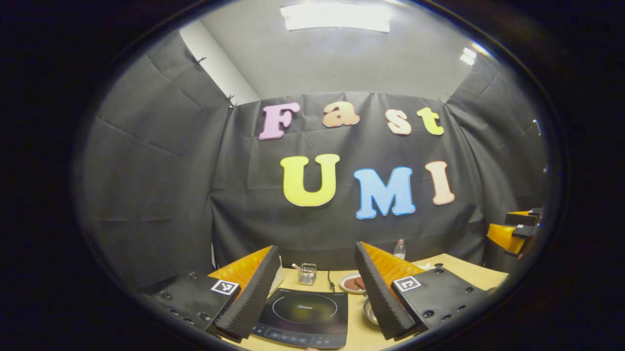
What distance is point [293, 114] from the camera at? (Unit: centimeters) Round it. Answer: about 112 centimeters
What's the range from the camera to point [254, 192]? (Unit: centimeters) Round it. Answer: about 94 centimeters
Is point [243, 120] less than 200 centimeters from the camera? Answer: yes
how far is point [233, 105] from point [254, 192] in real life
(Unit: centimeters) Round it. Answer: about 112 centimeters
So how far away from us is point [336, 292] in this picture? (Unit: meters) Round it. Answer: about 0.48 meters
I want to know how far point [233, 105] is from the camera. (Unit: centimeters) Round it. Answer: about 130 centimeters
